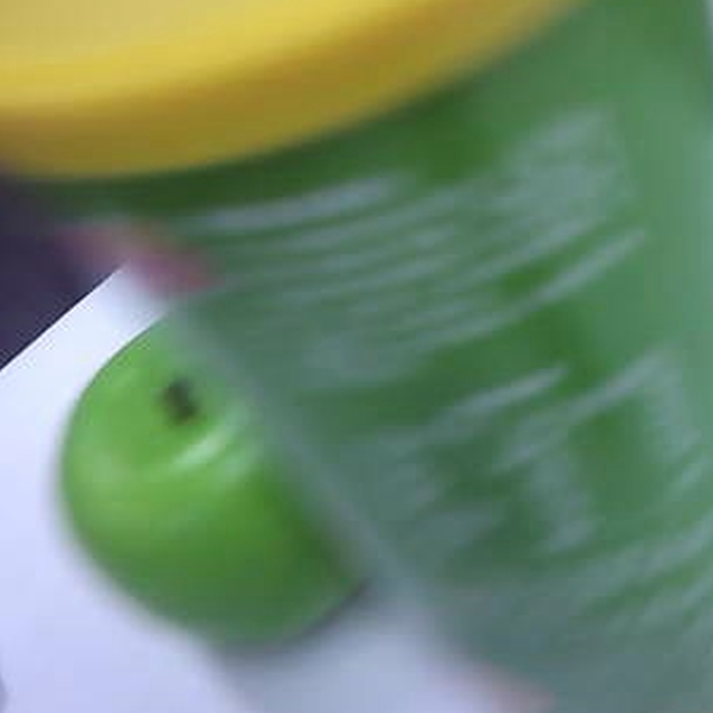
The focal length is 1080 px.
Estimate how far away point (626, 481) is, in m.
0.105
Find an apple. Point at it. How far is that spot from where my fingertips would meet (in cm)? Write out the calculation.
Where the fingertips would meet: pixel (366, 690), depth ≈ 9.6 cm
Apple: pixel (181, 509), depth ≈ 23.0 cm
Ahead = object depth − fingertip depth = 23.0 − 9.6 = 13.4 cm
Right of the fingertips ≈ -5.2 cm
Down from the fingertips ≈ 1.4 cm
Straight-line distance = √(ahead² + right² + down²) = √(13.4² + (-5.2)² + 1.4²) = 14.4 cm
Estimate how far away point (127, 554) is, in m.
0.234
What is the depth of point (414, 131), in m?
0.072
